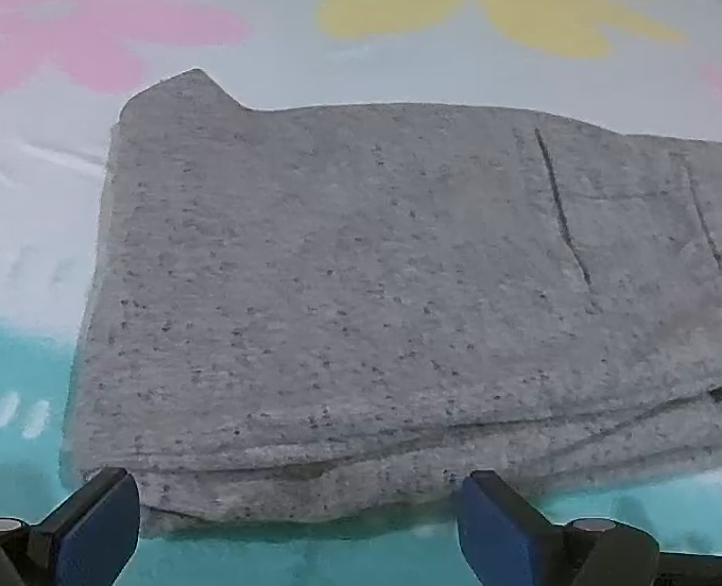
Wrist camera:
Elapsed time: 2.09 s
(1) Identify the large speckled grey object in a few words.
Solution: A folded piece of clothing
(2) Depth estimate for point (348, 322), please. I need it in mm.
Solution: Looks like 329 millimetres.
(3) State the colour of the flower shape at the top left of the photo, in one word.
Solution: Pink
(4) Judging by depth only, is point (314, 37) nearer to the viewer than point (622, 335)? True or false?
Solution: False
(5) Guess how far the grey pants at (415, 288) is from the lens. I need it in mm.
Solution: Roughly 344 millimetres.
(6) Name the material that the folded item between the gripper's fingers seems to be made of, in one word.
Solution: Fabric
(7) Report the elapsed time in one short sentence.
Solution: The elapsed time is 2.09 s.
